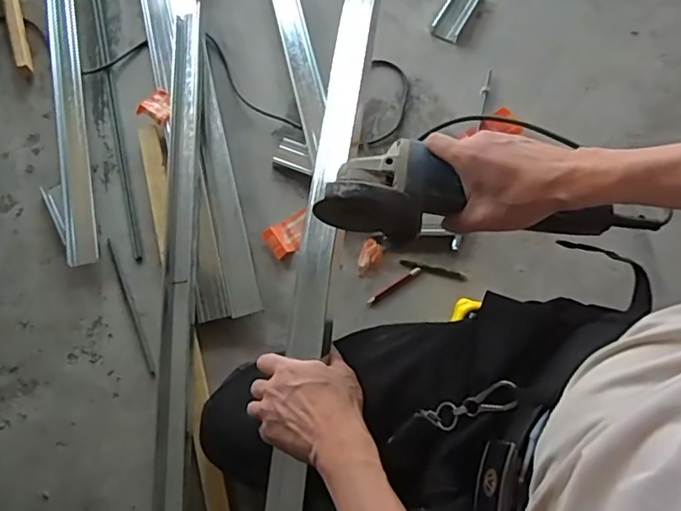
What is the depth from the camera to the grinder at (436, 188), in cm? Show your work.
Edge pixels: (313, 209), (660, 224)
Real size across the view ≈ 34.1 cm
Size in the image = √((660 - 313)² + (224 - 209)²) = 347 px
Focal length ≈ 530 px
Depth = focal length · real size / size in the image = 530 · 34.1 / 347 = 52.1 cm
